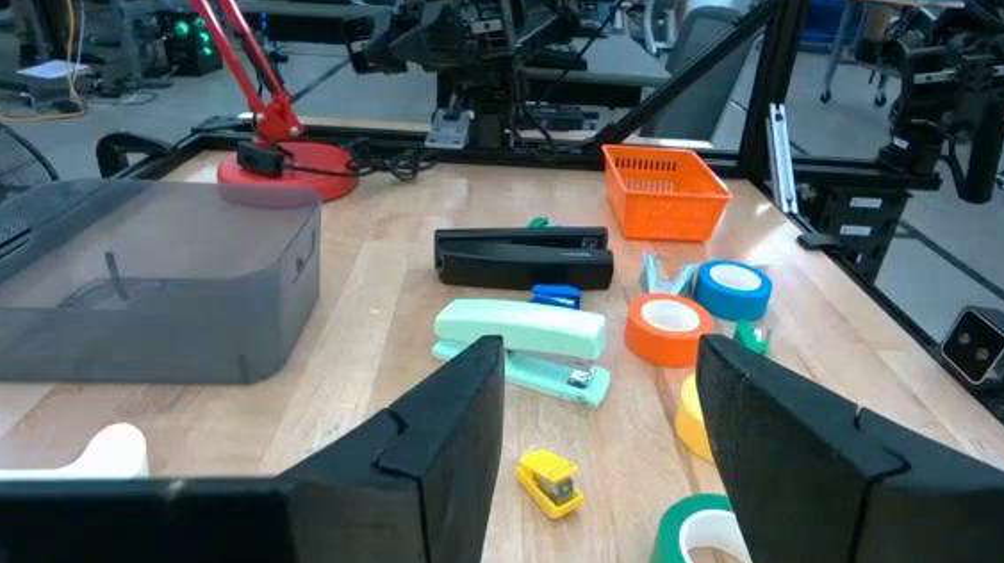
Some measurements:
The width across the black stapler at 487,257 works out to five centimetres.
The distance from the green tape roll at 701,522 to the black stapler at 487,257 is twenty-seven centimetres.
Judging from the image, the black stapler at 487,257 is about fifteen centimetres long.
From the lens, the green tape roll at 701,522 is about twenty-eight centimetres away.
